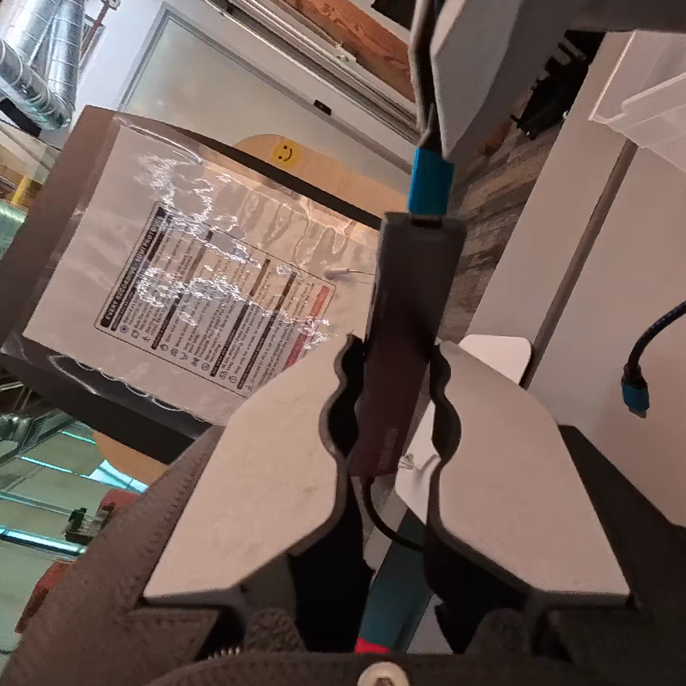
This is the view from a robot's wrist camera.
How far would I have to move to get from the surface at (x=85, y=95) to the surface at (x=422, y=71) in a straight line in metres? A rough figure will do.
Approximately 4.3 m.
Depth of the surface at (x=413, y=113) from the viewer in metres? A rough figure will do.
Approximately 4.4 m.
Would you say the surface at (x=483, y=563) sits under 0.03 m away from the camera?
Nope.
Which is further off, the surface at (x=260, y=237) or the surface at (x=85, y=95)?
The surface at (x=85, y=95).
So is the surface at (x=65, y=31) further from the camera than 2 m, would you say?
Yep.
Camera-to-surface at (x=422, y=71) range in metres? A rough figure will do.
Approximately 0.1 m.
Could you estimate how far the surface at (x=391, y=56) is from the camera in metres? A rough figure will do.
Approximately 2.7 m.
